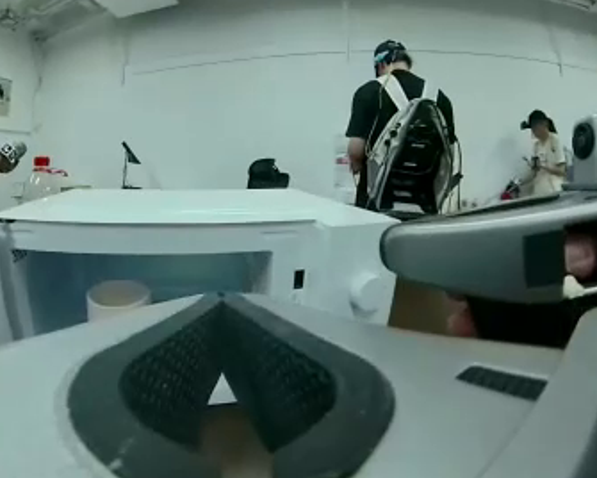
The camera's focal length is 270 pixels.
point (211, 182) distance from viewpoint: 2.67 metres
point (148, 179) depth from viewpoint: 2.66 metres
spatial distance point (211, 182) to point (136, 72): 1.65 metres
measured depth of point (412, 25): 2.18 metres
